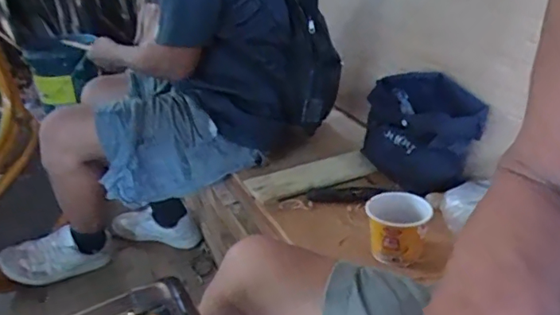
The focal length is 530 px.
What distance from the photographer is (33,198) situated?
1207 millimetres

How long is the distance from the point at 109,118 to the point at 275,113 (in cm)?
32.6

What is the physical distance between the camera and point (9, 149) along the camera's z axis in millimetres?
1213

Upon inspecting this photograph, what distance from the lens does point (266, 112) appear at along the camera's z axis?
107.4 cm

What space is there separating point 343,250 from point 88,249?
685 millimetres

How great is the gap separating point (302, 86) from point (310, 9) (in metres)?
0.16

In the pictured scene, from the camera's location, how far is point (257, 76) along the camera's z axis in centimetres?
103.3

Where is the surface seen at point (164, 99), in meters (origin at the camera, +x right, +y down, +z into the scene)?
(-0.235, -0.119, 1.066)

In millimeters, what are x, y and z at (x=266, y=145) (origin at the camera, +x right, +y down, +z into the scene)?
(-27, -25, 1086)

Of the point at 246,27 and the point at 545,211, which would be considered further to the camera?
the point at 246,27

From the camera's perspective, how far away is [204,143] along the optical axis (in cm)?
103.0

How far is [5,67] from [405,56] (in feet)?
2.96

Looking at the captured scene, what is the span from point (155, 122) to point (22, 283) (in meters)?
0.54

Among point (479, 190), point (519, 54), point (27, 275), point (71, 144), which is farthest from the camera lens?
point (27, 275)

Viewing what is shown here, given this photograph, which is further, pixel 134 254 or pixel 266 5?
pixel 134 254

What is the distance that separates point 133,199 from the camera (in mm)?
1063

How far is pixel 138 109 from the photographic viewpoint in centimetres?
100.2

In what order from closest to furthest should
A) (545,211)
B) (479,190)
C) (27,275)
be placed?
(545,211) → (479,190) → (27,275)

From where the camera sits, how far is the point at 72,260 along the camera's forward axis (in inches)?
47.84

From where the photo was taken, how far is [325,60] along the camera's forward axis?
1.12m

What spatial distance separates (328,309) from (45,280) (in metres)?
0.92

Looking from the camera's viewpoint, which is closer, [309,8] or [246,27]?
[246,27]

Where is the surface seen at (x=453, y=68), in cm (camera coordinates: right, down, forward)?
(32.2, -16.7, 97.9)
